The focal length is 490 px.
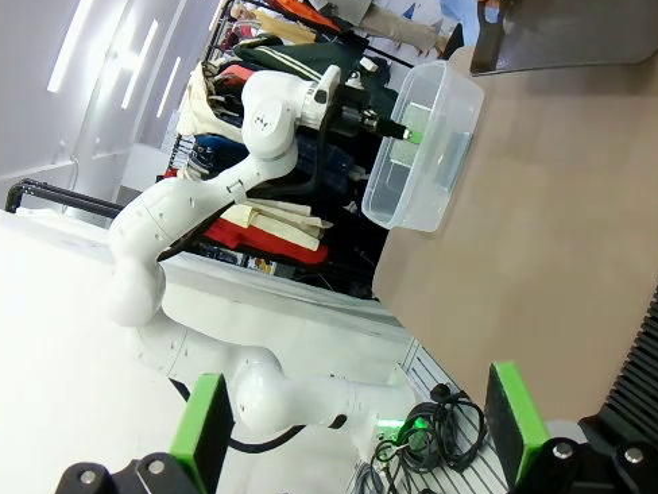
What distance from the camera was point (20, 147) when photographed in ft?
7.638

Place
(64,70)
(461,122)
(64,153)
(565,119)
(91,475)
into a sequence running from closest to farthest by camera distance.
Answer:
(91,475), (565,119), (461,122), (64,70), (64,153)

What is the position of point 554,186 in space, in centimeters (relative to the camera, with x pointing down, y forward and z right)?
(-8.1, 61.0, 30.6)

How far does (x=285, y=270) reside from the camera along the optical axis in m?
2.488

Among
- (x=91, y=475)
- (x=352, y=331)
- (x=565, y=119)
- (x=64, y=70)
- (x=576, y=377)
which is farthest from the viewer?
(x=64, y=70)

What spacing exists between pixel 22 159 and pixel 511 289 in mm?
2718

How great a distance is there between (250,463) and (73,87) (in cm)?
251.7

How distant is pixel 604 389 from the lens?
441 mm

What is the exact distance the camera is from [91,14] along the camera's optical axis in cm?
257.4

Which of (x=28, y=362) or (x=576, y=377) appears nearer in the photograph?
(x=576, y=377)

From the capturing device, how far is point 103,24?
2.804 m

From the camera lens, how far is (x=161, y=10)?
149.29 inches

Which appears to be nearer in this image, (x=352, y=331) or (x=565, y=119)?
(x=565, y=119)

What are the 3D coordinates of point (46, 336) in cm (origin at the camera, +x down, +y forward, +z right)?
(30.3, 143.5, -95.2)

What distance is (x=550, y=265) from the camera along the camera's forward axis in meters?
0.583

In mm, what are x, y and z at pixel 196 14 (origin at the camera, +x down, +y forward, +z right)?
(-2683, 5081, -1564)

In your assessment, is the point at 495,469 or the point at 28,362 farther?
the point at 28,362

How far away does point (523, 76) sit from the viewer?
0.750 m

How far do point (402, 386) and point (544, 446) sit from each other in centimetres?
105.0

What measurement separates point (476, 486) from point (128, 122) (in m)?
4.323

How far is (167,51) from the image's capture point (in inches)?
183.12

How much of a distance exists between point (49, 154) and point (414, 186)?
2.733 meters

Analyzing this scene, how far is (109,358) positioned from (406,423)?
1.021 m
